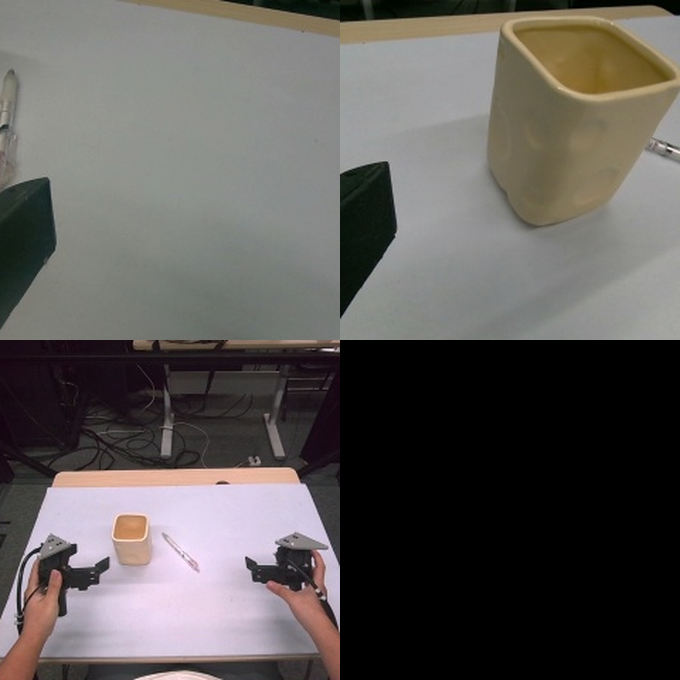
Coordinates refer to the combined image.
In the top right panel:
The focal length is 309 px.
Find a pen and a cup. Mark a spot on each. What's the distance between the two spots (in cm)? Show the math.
Pen: at (679, 152), depth ≈ 28.1 cm
Cup: at (577, 120), depth ≈ 14.1 cm
Offset across the image ≈ 11.9 cm
Depth offset = 28.1 − 14.1 = 14.0 cm
Straight-line distance = √(offset across the image² + depth offset²) = √(11.9² + 14.0²) = 18.4 cm
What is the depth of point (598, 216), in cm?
23.0
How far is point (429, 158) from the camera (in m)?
0.24
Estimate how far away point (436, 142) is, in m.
0.25
